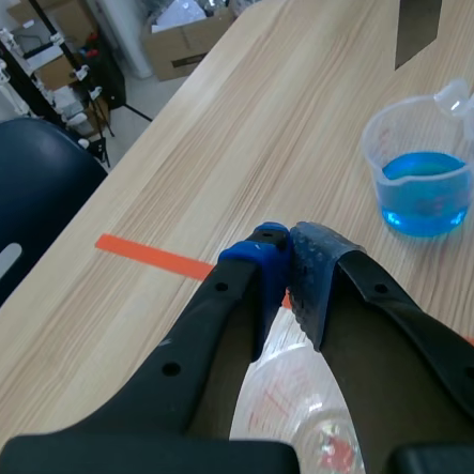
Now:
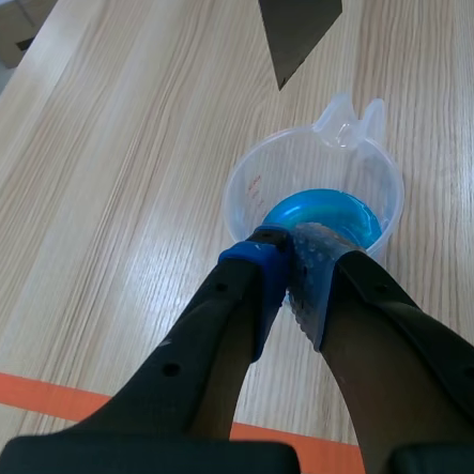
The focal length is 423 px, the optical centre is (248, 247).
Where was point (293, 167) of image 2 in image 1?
[414, 128]
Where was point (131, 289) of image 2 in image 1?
[271, 211]
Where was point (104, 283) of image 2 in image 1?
[252, 205]
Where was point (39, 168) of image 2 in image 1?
[211, 129]
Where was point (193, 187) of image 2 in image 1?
[328, 151]
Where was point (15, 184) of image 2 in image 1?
[192, 138]
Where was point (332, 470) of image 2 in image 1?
hidden
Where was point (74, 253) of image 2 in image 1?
[231, 185]
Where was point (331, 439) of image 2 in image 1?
hidden
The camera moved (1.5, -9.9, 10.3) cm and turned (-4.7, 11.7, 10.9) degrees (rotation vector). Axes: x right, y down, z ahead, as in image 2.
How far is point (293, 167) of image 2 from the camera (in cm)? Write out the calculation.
Match in image 1: (414, 128)
Lens distortion: small
Without the rotation = (414, 128) rotated by (4.7, -11.7, -10.9) degrees = (297, 76)
Shift in y = 76 − 167 = -91 px
Pixels from centre = 76 − 247 = -171 px
Depth = (focal length × move down − pixels from centre × move ahead) ÷ shift = (423 × (-9.9) − (-171) × 10.3) ÷ (-91) = (-4187.7 − (-1761.3)) ÷ (-91) = -2426.4 ÷ (-91) = 26.7 cm
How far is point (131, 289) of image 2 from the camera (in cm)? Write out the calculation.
Match in image 1: (271, 211)
Lens distortion: small
Without the rotation = (271, 211) rotated by (4.7, -11.7, -10.9) degrees = (174, 180)
Shift in y = 180 − 289 = -109 px
Pixels from centre = 180 − 247 = -67 px
Depth = (focal length × move down − pixels from centre × move ahead) ÷ shift = (423 × (-9.9) − (-67) × 10.3) ÷ (-109) = (-4187.7 − (-690.1)) ÷ (-109) = -3497.6 ÷ (-109) = 32.1 cm
